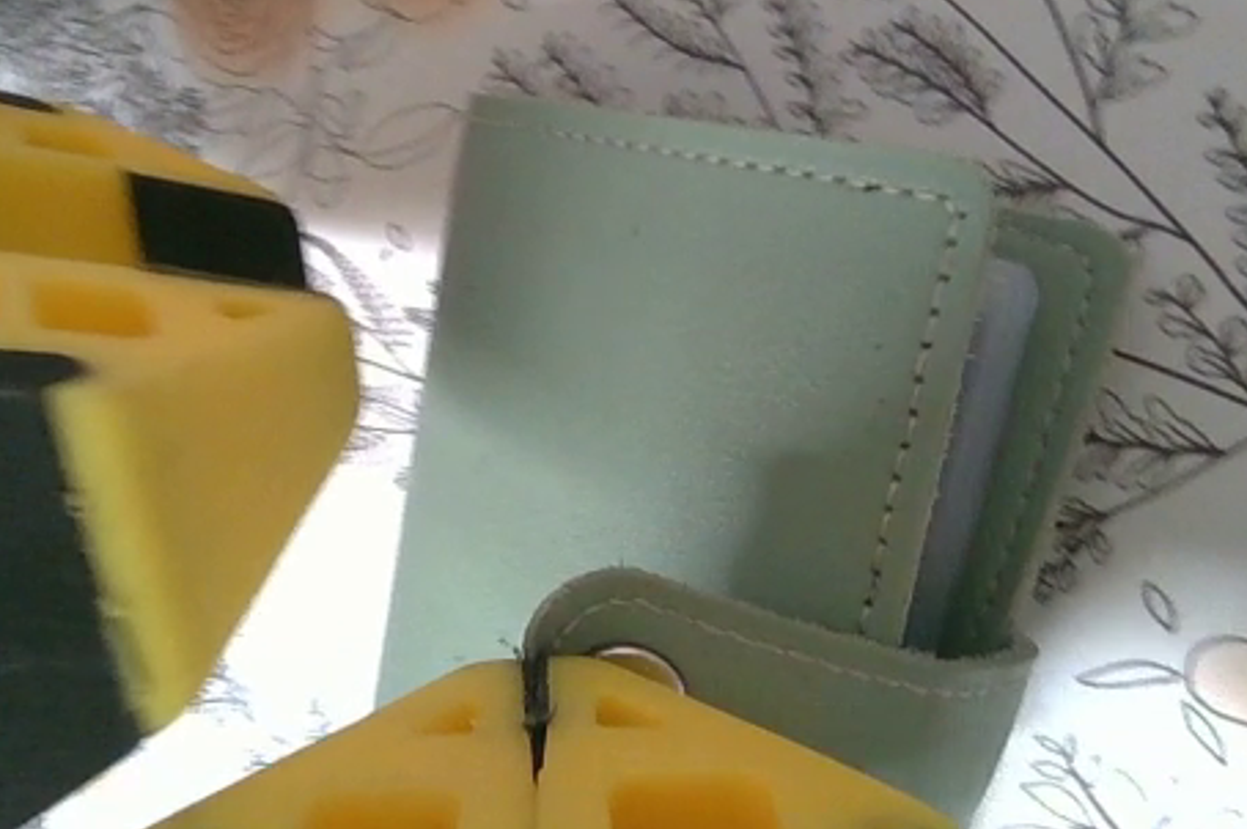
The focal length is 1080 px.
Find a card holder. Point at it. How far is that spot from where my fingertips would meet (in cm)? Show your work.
Where the fingertips would meet: pixel (535, 715), depth ≈ 9.3 cm
Card holder: pixel (707, 328), depth ≈ 10.4 cm
Forward = object depth − fingertip depth = 10.4 − 9.3 = 1.1 cm
Right of the fingertips ≈ 1.7 cm
Down from the fingertips ≈ -3.4 cm
Straight-line distance = √(forward² + right² + down²) = √(1.1² + 1.7² + (-3.4)²) = 4.0 cm
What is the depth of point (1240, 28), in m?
0.103
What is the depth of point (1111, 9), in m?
0.109
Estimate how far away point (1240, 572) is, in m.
0.106
